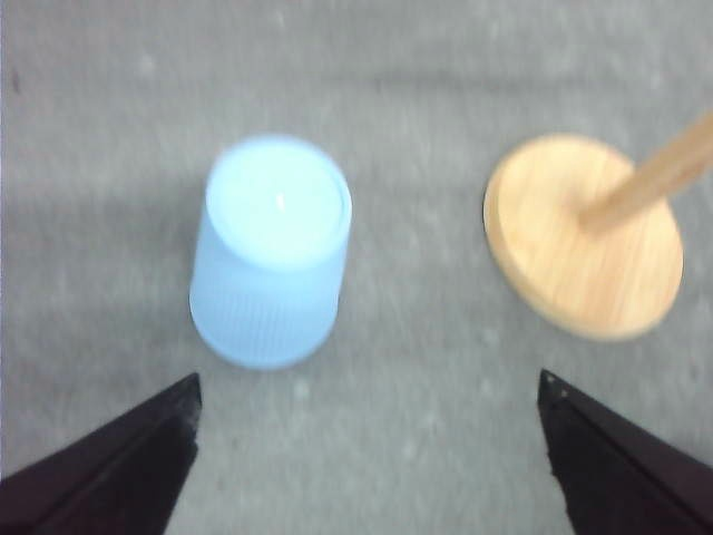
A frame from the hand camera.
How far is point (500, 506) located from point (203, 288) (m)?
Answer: 0.202 metres
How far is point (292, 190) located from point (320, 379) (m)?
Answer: 0.127 metres
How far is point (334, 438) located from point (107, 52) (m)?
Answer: 0.293 metres
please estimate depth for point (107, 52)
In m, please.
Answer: 0.343 metres
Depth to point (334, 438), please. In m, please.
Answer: 0.279 metres
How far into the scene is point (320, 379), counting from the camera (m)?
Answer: 0.290 metres
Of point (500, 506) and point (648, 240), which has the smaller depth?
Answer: point (500, 506)
